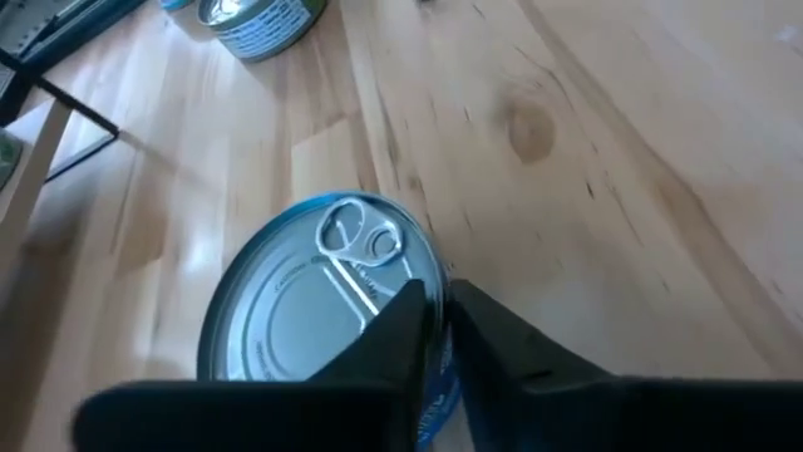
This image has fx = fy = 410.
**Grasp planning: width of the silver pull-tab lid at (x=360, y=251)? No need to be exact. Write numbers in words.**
Two centimetres.

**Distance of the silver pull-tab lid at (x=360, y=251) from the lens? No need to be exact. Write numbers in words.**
Thirteen centimetres.

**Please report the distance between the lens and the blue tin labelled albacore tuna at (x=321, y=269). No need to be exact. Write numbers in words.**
Thirteen centimetres.

